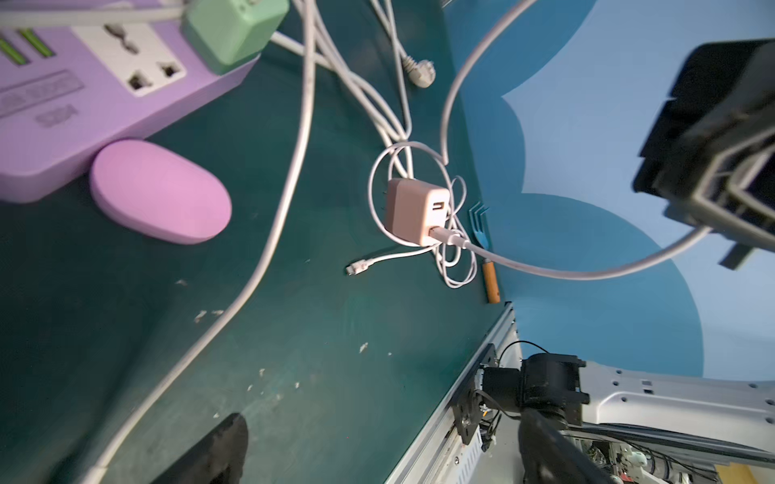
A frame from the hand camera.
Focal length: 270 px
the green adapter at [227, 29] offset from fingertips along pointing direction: 10.7cm.
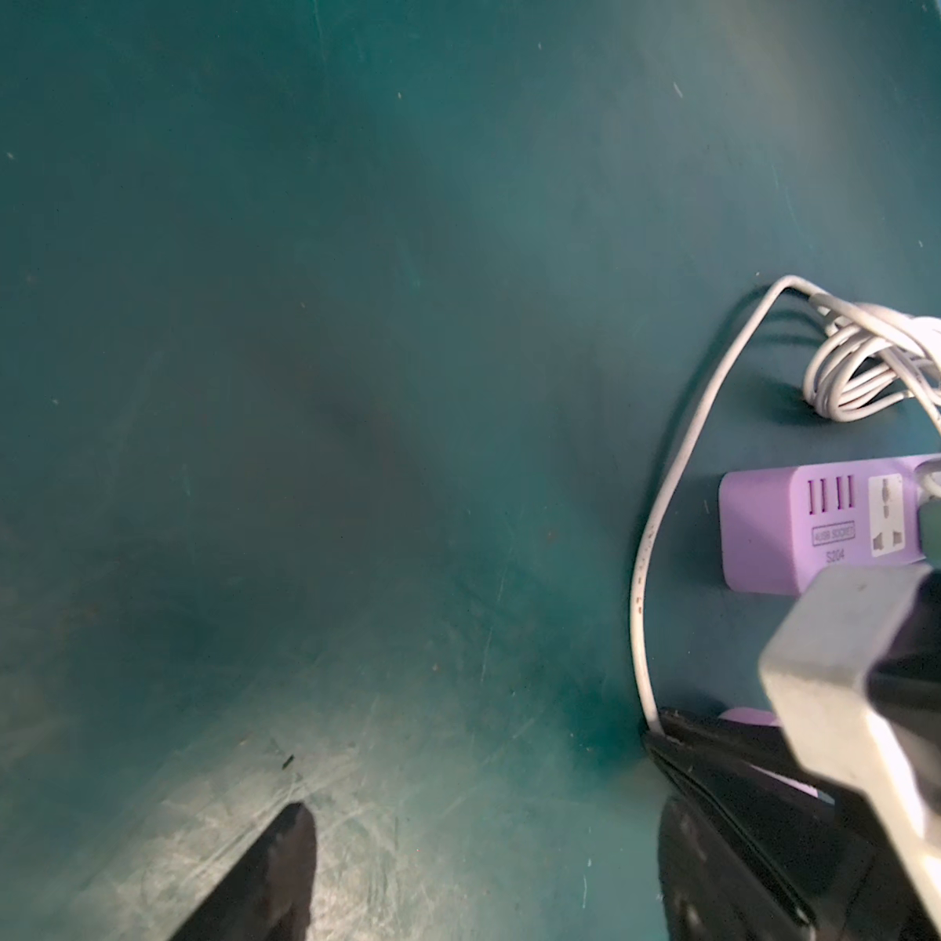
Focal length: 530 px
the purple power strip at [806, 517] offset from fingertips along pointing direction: 11.7cm.
